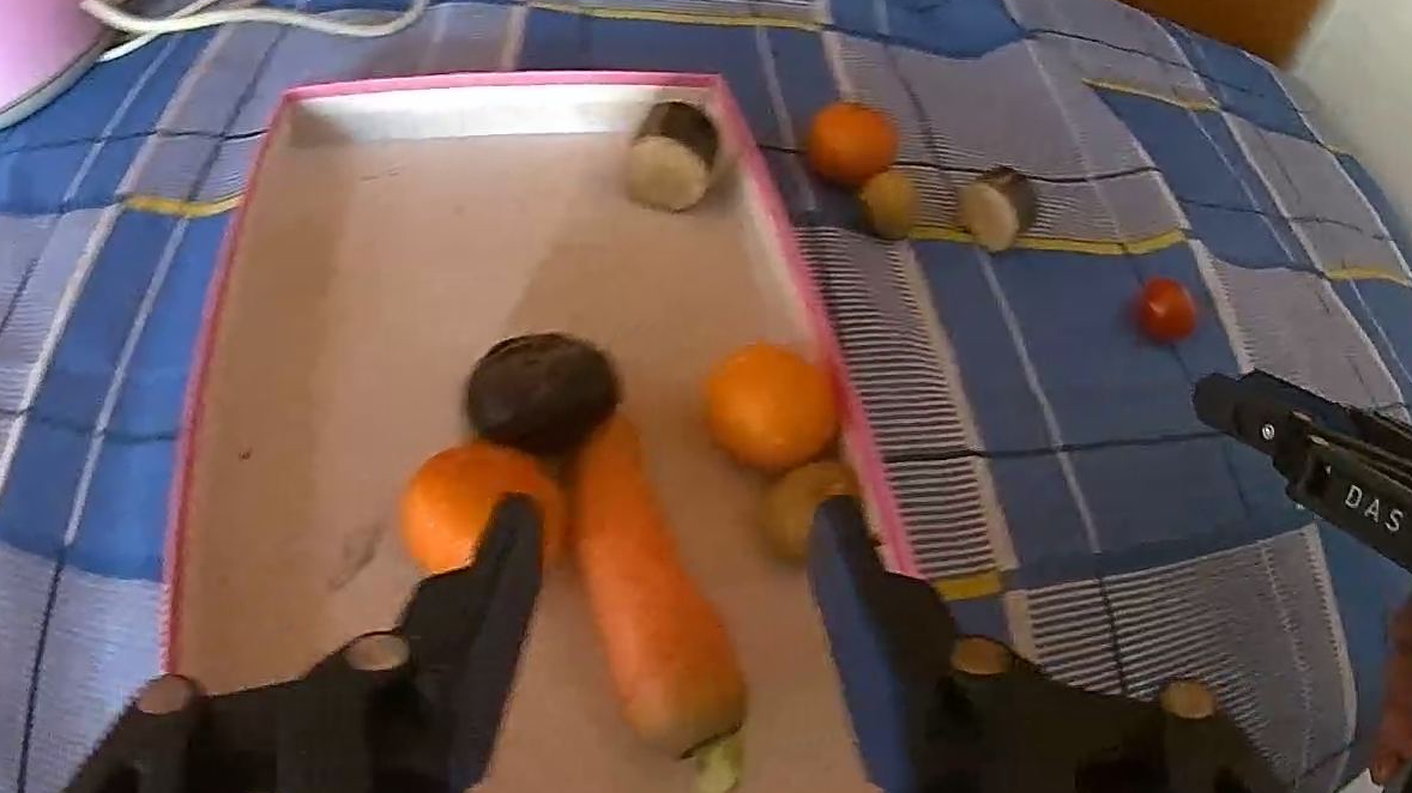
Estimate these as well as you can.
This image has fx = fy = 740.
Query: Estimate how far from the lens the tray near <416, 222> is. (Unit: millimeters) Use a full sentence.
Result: The range from the camera to the tray near <416, 222> is 262 mm.
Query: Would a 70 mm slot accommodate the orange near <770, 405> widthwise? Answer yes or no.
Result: yes
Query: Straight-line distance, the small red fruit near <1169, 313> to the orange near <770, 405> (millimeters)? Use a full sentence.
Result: As the crow flies, the small red fruit near <1169, 313> to the orange near <770, 405> is 202 mm.
